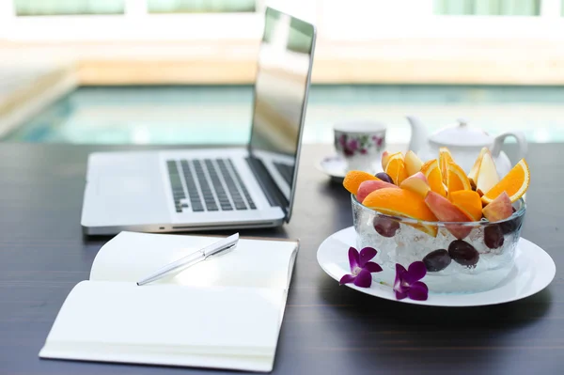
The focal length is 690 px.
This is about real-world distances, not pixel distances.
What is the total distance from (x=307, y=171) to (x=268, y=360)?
0.67 meters

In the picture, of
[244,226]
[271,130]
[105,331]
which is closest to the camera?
[105,331]

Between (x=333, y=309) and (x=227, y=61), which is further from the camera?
(x=227, y=61)

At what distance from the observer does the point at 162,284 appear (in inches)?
26.7

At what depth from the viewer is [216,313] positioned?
60cm

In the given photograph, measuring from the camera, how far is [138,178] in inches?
43.4

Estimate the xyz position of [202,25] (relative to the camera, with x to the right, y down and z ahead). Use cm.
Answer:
(-70, -143, 606)

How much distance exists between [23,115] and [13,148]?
3.26 metres

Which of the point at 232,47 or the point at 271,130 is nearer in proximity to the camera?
the point at 271,130

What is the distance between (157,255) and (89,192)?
0.32 metres

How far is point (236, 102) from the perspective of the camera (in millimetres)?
5301

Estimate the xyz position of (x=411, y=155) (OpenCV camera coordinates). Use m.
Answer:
(0.14, -0.03, 0.73)

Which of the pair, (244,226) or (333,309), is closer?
(333,309)

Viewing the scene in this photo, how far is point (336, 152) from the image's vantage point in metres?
1.28

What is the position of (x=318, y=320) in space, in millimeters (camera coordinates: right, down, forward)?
(34, 125, 644)

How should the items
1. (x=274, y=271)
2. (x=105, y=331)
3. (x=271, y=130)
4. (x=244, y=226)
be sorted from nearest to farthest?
(x=105, y=331) < (x=274, y=271) < (x=244, y=226) < (x=271, y=130)

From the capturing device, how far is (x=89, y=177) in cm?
112

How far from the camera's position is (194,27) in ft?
19.8

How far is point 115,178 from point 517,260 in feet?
2.11

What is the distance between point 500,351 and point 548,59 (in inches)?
222

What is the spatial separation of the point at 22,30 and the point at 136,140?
2518 millimetres

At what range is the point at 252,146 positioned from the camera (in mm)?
1273

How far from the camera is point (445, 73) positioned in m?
5.75
